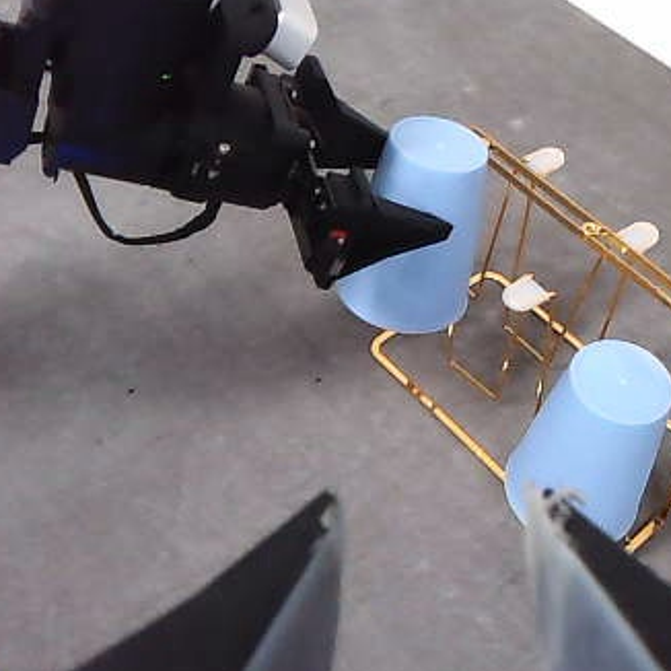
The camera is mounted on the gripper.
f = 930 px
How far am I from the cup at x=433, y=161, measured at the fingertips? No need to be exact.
14 inches
